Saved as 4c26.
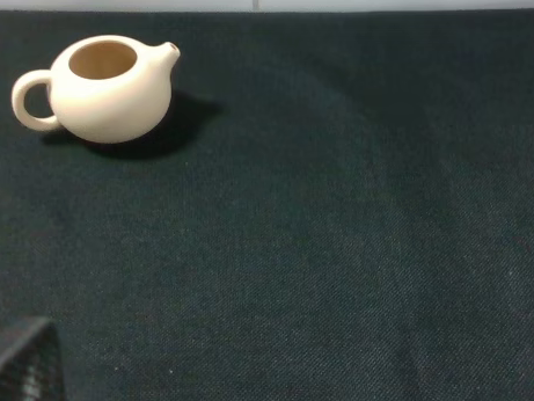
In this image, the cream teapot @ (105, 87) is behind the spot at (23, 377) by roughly 0.40 m.
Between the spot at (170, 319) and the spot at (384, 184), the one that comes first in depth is the spot at (170, 319).
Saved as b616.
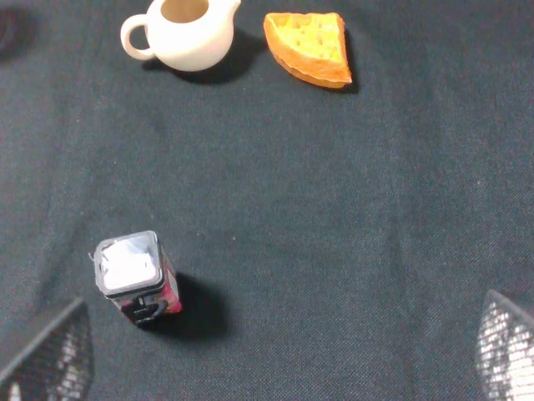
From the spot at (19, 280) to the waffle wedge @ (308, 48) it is 0.34 m.
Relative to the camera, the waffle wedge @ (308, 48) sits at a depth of 0.50 m.
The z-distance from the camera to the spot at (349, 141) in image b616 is 0.48 m.
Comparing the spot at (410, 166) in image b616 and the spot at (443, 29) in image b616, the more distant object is the spot at (443, 29) in image b616.
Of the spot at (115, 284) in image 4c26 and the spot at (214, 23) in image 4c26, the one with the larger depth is the spot at (214, 23) in image 4c26.
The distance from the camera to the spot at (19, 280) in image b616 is 0.42 m.
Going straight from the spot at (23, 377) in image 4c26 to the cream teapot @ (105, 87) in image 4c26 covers 0.42 m.
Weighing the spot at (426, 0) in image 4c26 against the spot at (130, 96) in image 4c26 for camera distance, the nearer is the spot at (130, 96) in image 4c26.
